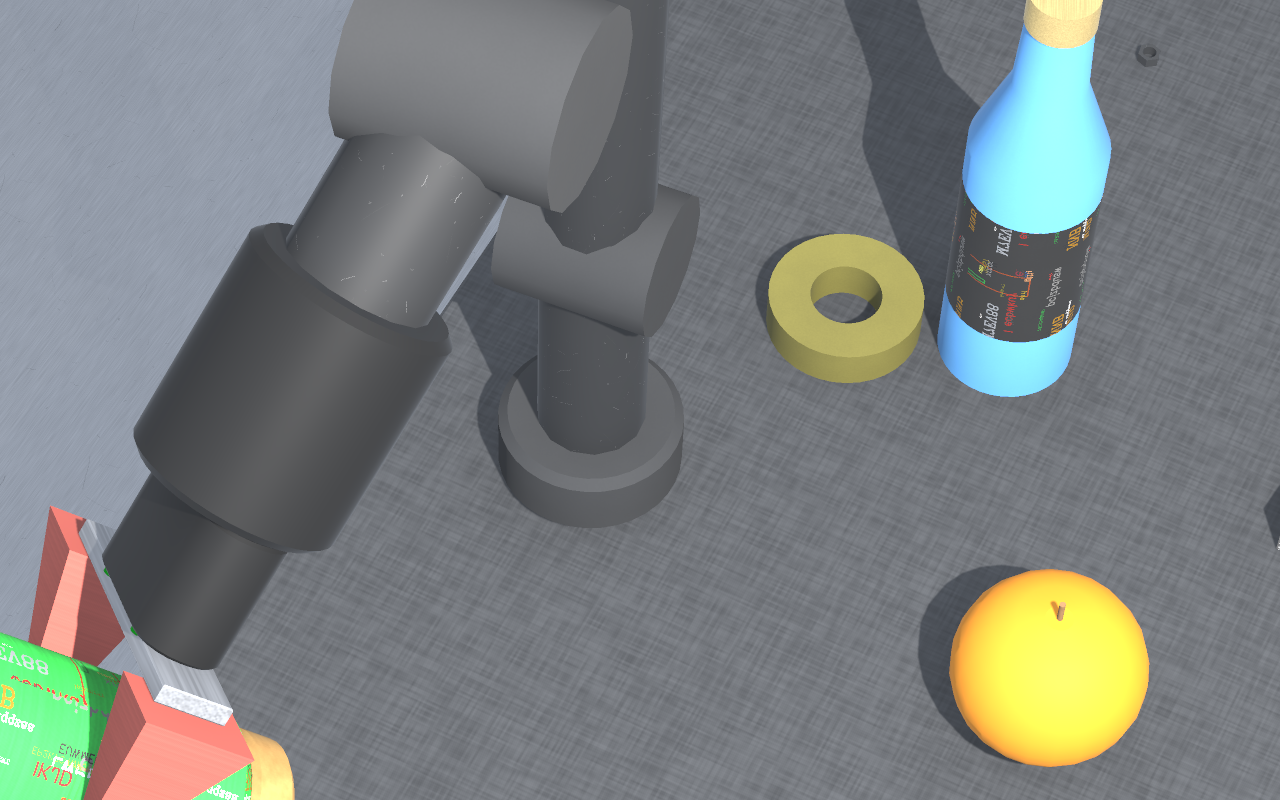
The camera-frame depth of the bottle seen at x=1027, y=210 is 1.56 m.
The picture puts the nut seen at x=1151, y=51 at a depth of 1.78 m.
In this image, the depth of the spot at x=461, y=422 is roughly 1.64 m.
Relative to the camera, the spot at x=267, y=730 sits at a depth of 1.55 m.
